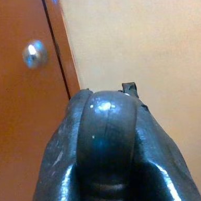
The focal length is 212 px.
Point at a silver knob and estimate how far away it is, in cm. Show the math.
Location: (35, 53)
Edges: (30, 42), (38, 66)
Span in pixels = sqrt((38 - 30)^2 + (66 - 42)^2) = 25 px
True span ≈ 6.7 cm
Distance from the camera = focal length * true span / span in pixels = 212 * 6.7 / 25 = 56.8 cm
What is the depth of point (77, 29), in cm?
54.7
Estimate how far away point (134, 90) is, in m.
0.101
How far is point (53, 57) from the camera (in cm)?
56.4
